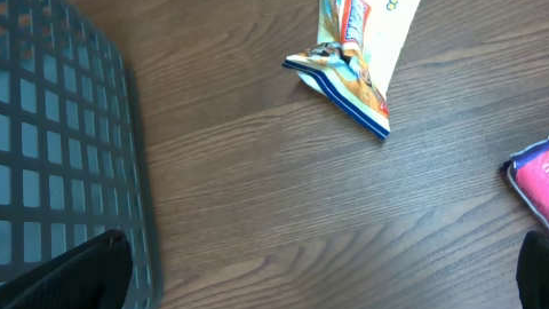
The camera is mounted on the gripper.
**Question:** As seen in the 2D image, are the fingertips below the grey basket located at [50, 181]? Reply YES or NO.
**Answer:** YES

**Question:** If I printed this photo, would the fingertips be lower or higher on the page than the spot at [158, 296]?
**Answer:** higher

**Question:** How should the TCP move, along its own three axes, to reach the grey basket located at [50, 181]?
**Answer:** left: 19.8 centimetres; down: 8.9 centimetres; forward: 15.4 centimetres

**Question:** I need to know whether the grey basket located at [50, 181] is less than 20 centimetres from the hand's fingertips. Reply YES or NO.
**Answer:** NO

